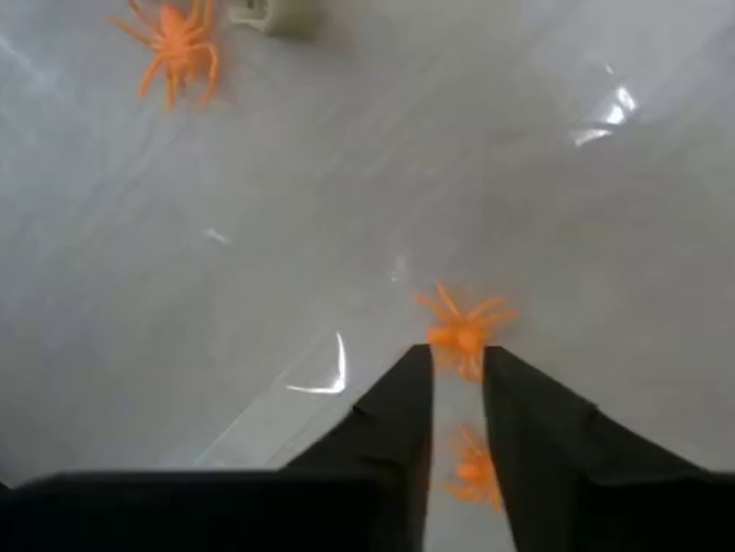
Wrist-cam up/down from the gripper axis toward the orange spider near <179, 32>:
up
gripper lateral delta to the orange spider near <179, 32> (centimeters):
left: 7
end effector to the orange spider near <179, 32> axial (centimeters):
5
